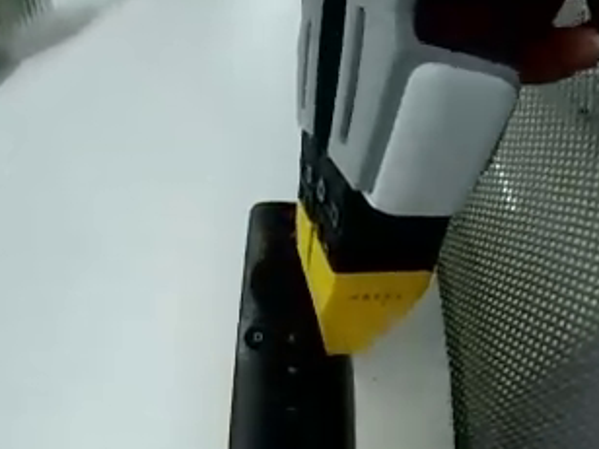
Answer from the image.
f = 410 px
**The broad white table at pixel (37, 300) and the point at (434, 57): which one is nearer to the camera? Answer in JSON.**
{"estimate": "point at (434, 57)"}

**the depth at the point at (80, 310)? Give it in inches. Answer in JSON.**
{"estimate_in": 6.4}

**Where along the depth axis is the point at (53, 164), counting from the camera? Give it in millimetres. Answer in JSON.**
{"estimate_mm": 241}

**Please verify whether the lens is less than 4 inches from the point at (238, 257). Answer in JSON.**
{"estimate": false}

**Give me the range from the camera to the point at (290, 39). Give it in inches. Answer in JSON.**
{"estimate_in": 13.6}

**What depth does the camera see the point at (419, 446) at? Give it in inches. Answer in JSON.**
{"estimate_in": 4.8}

